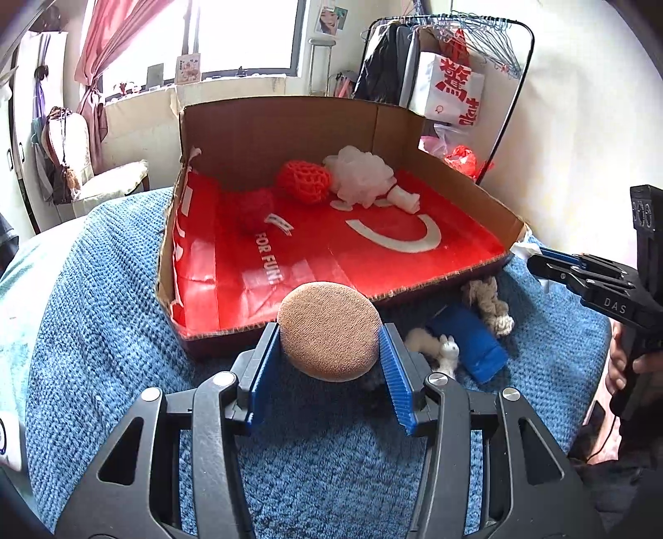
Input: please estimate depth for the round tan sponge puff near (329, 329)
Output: ~4.5 inches.
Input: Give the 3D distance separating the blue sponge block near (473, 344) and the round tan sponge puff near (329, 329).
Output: ~5.4 inches.
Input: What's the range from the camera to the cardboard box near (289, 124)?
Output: ~12.1 inches.
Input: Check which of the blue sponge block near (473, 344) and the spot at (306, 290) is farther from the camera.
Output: The blue sponge block near (473, 344).
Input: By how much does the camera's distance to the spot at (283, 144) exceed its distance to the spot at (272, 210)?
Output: ~2.2 inches.
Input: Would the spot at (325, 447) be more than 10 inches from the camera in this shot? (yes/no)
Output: No.
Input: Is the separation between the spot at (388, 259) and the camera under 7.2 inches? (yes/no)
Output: No.
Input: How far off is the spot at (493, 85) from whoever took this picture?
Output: ~31.4 inches.
